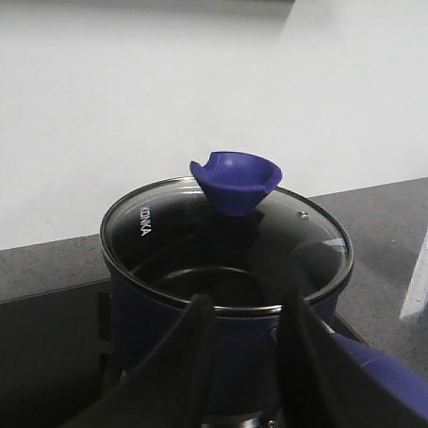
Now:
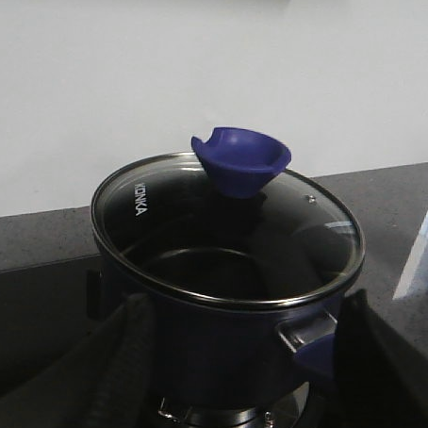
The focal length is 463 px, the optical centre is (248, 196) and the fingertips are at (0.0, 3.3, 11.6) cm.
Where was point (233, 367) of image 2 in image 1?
[234, 372]
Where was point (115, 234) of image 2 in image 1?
[123, 255]
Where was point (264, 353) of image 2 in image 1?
[261, 357]
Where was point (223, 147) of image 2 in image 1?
[219, 169]
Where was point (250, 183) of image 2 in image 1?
[244, 201]
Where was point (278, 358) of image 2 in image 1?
[274, 361]
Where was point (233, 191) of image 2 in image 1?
[229, 210]
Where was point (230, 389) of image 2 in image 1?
[233, 394]
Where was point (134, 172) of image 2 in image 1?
[139, 197]
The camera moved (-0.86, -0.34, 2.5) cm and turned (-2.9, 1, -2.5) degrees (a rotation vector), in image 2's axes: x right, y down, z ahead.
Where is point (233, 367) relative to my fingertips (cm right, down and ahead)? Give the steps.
Match in image 1: (234, 372)
Lens distortion: small
With the camera's turn undone = (234, 372) rotated by (2.9, -1, 2.5) degrees = (219, 345)
Parallax in y = 345 - 367 = -22 px
Pixels from centre = 345 - 196 = 149 px
Depth = (focal length * move down - pixels from centre * move ahead) / parallax = (463 * (-0.34) - 149 * 2.5) / (-22) = (-157.42 - 372.5) / (-22) = -529.92 / (-22) = 24.1 cm
Right of the camera = (x - centre x) * depth / focal length = (233 - 248) * 24.1 / 463 = -0.8 cm
Down from the camera = (y - centre y) * depth / focal length = (367 - 196) * 24.1 / 463 = 8.9 cm
From the fingertips = (right, down, depth) - fingertips = (-0.8, 8.9, 24.1) - (0.0, 3.3, 11.6) = (-0.8, 5.6, 12.5) cm
Would closing now pinch that exact spot? no
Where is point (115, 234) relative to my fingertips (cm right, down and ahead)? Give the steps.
Match in image 1: (123, 255)
Lens distortion: small
With the camera's turn undone = (123, 255) rotated by (2.9, -1, 2.5) degrees = (113, 226)
Parallax in y = 226 - 234 = -8 px, too small to triangulate
Depth: about 25.4 cm
Right of the camera = (x - centre x) * depth / focal length = (115 - 248) * 25.4 / 463 = -7.3 cm
Down from the camera = (y - centre y) * depth / focal length = (234 - 196) * 25.4 / 463 = 2.1 cm
From the fingertips = (right, down, depth) - fingertips = (-7.3, 2.1, 25.4) - (0.0, 3.3, 11.6) = (-7.3, -1.2, 13.8) cm
Would closing now pinch that exact spot? no
